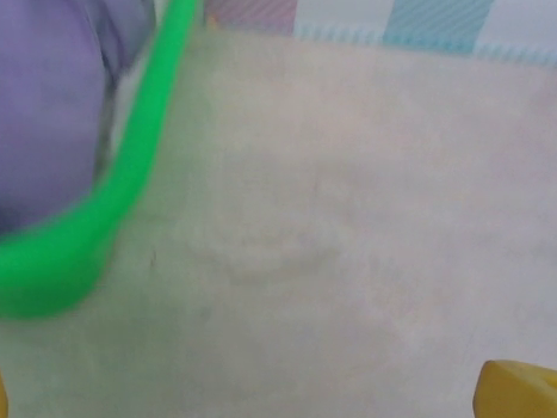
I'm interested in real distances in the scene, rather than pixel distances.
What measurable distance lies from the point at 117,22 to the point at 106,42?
0.014 metres

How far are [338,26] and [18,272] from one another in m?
0.396

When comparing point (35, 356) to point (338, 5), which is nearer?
point (35, 356)

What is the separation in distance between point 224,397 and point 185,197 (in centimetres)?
12.4

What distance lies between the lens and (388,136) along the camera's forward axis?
350mm

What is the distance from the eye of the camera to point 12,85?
0.219 m

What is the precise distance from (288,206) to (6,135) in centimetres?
16.2

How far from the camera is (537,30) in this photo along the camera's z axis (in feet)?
1.501

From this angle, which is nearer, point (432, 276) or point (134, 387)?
point (134, 387)

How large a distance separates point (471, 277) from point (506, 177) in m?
0.098

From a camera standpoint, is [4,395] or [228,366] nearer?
[4,395]

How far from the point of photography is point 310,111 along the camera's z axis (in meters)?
0.358

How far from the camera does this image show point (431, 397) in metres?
0.227

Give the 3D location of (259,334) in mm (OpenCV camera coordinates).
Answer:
(-10, 63, 235)

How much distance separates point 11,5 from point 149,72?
0.091 m

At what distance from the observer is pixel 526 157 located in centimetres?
35.4

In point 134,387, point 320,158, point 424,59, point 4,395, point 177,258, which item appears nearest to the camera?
point 4,395

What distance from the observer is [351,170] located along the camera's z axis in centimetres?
32.2

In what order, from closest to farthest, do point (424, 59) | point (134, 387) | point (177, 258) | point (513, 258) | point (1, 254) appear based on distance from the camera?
1. point (1, 254)
2. point (134, 387)
3. point (177, 258)
4. point (513, 258)
5. point (424, 59)

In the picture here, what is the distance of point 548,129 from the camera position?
1.247 ft

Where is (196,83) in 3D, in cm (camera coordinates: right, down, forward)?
(-6.5, -9.9, 36.4)

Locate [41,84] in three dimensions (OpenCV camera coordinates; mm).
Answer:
(-120, -63, 226)

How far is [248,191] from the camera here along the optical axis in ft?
0.974
